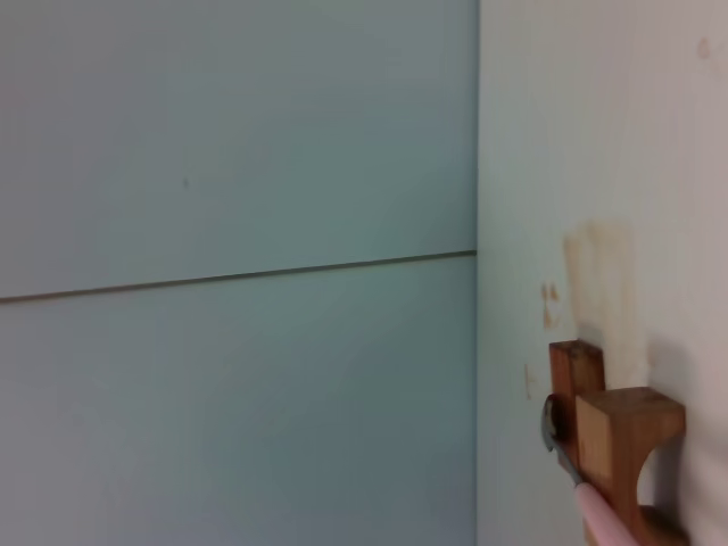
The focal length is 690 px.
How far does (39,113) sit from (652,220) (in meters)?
0.457

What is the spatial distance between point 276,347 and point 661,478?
0.375m

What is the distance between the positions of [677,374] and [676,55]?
0.121m

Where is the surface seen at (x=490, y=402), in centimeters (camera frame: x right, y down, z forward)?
(10.0, 10.7, 58.1)

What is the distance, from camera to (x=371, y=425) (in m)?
0.630

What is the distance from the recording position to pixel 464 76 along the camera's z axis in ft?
1.905

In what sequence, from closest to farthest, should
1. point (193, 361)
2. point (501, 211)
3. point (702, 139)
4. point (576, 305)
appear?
point (702, 139) < point (576, 305) < point (501, 211) < point (193, 361)

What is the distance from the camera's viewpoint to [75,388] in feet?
1.896

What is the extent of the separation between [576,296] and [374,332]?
270 millimetres

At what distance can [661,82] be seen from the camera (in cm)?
26.9

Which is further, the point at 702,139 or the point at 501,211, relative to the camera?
the point at 501,211

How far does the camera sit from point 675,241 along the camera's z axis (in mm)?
265

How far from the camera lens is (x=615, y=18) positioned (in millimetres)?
304

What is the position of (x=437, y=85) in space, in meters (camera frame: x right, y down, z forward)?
(0.055, -0.159, 0.580)

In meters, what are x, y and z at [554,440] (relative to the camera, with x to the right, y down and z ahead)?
(0.093, 0.085, 0.353)

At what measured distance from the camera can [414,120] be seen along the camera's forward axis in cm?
58.3

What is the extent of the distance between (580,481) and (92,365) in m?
0.427

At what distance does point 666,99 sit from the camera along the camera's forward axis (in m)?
0.266

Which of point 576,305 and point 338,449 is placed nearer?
point 576,305

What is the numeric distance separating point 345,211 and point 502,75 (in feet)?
0.570

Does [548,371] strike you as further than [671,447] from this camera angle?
Yes

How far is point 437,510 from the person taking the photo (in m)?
0.650

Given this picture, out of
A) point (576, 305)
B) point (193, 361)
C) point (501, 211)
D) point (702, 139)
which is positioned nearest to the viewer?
point (702, 139)
